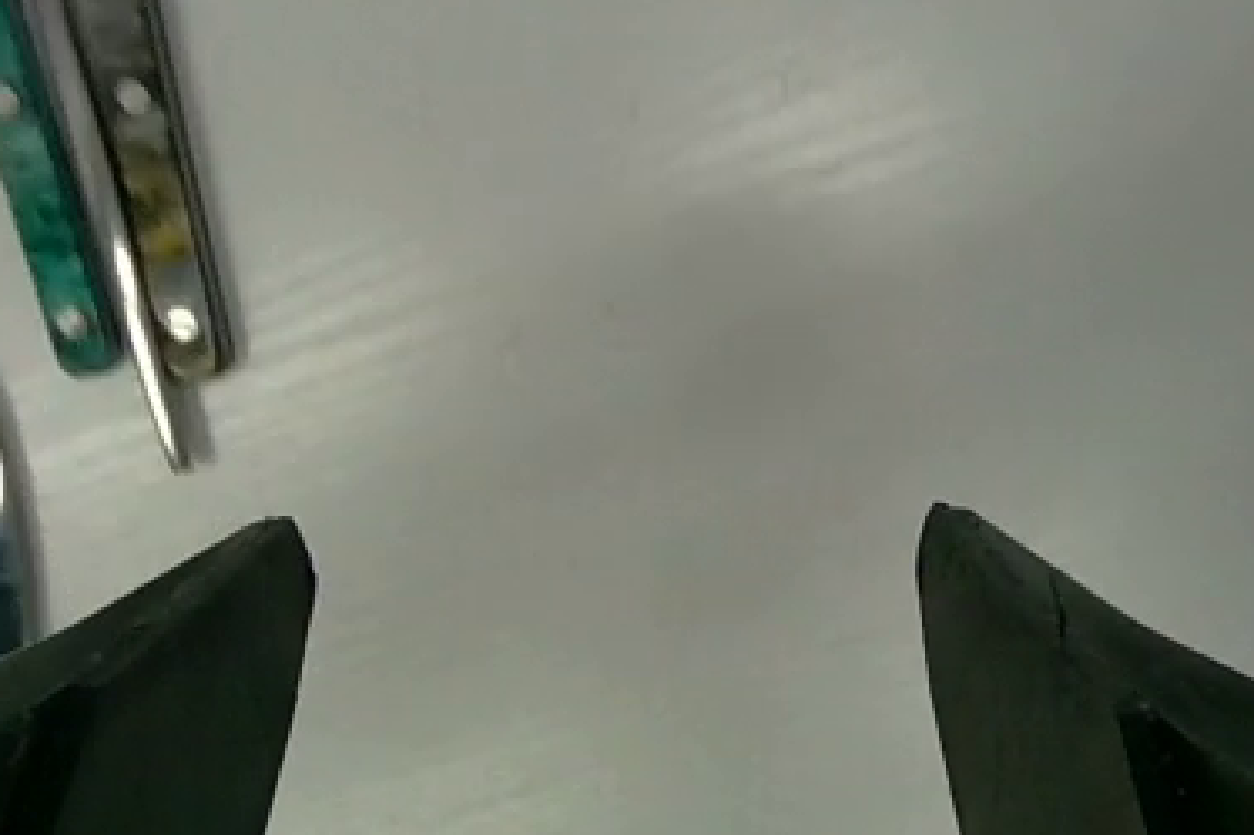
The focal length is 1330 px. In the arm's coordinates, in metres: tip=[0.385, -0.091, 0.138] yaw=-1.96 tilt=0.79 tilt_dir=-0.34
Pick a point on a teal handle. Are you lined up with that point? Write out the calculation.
Teal handle: pixel (8, 85)
Where the gripper would land if it went straight down: (668, 408)
Gap right in the picture ≈ -0.130 m
Gap up in the picture ≈ 0.067 m
Picture right, in the arm's axes = (cos(yaw), sin(yaw)) = (cos(-1.96), sin(-1.96)) = (-0.379, -0.925)
Picture up, in the arm's axes = (-sin(yaw), cos(yaw)) = (0.925, -0.379)
Move = gap right × picture right + gap up × picture up = -0.130 × (-0.379, -0.925) + 0.067 × (0.925, -0.379) = (0.111, 0.095) m
New position = tip + move = (0.385, -0.091) + (0.111, 0.095) = (0.496, 0.004) m
Length of the move = √(0.111² + 0.095²) = 0.146 m
Lined up (within 0.02 m)? 0.146 ≥ 0.02, so no
